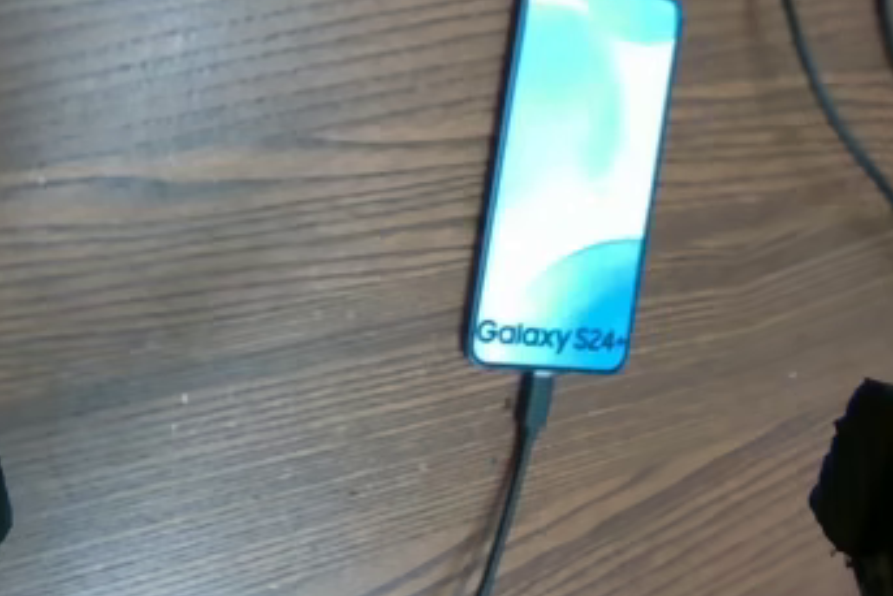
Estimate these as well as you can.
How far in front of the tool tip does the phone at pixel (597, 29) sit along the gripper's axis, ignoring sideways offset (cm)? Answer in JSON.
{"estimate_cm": 25.4}

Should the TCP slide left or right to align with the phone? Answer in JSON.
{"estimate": "right"}

